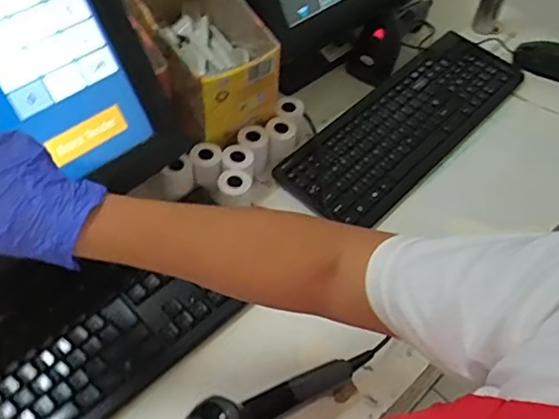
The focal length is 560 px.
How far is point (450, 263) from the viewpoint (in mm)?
329

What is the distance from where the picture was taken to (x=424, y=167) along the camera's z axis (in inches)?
29.31

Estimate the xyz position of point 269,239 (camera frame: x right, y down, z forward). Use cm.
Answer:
(-0.7, 2.1, 40.0)

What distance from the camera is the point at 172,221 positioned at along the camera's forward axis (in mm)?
386

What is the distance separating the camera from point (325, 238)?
0.409 m

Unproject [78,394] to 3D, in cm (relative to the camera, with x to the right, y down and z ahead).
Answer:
(-19.2, 17.8, 53.5)

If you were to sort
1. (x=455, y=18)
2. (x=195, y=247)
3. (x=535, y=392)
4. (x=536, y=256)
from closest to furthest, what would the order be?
1. (x=535, y=392)
2. (x=536, y=256)
3. (x=195, y=247)
4. (x=455, y=18)

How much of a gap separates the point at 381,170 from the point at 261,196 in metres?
0.156

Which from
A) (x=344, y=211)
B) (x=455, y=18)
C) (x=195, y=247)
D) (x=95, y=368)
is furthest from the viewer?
(x=455, y=18)

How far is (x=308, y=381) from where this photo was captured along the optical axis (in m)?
0.522

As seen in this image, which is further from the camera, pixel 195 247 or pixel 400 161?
pixel 400 161

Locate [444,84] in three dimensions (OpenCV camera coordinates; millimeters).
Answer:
(241, -183, 829)

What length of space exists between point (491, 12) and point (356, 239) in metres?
0.803

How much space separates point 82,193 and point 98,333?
0.760 feet

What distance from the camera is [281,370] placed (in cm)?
58.0

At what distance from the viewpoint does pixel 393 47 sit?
0.848 meters

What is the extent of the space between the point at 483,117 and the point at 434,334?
56.0cm

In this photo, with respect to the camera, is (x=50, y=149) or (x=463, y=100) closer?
(x=50, y=149)

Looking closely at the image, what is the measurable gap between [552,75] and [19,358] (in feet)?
2.706

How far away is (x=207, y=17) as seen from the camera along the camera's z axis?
2.549 ft

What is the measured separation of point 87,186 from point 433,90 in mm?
582

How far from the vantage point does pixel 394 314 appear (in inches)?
13.75

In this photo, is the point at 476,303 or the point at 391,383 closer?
the point at 476,303
